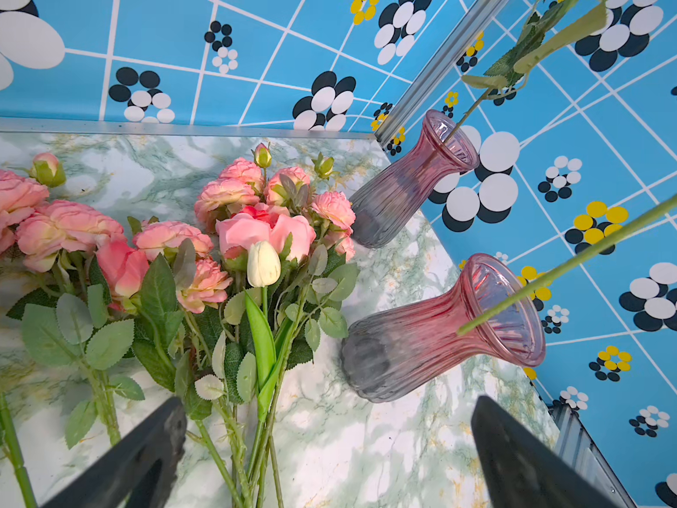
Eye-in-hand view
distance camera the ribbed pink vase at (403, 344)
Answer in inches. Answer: About 12.3 inches.
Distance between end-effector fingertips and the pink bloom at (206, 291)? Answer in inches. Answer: About 9.3 inches.
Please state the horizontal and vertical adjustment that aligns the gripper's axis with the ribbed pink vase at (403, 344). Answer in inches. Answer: 3.4 inches to the right, then 5.5 inches down.
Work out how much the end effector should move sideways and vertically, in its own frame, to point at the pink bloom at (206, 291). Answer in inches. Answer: 4.7 inches to the left, then 3.4 inches down.
